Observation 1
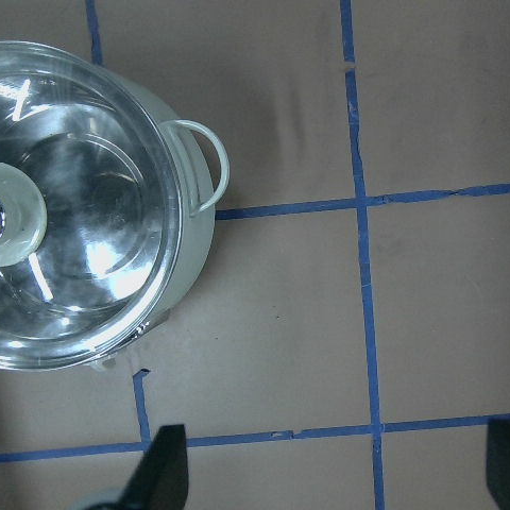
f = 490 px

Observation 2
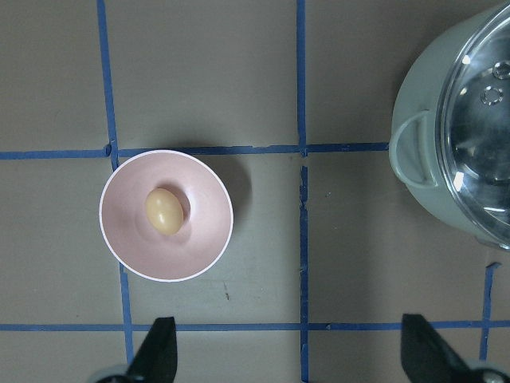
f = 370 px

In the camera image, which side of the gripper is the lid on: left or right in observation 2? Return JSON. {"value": "right"}
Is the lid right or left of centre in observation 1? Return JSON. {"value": "left"}
